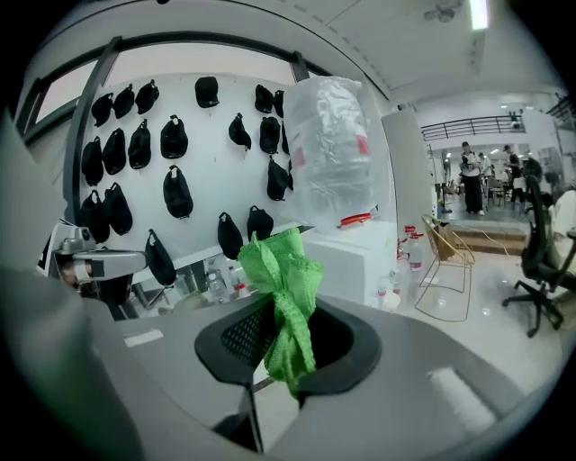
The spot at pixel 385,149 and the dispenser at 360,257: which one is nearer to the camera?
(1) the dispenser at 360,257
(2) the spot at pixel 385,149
(1) the dispenser at 360,257
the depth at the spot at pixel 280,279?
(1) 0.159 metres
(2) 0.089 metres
(2) 0.089 metres
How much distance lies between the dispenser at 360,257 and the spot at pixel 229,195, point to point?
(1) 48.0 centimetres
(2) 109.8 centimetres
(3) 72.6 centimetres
(3) 72.6 centimetres
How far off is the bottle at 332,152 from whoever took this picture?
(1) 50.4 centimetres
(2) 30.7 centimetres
(2) 30.7 centimetres
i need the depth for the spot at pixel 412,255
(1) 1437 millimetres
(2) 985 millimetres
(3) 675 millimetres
(2) 985 millimetres
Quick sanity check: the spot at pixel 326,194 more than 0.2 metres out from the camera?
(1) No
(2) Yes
(2) Yes
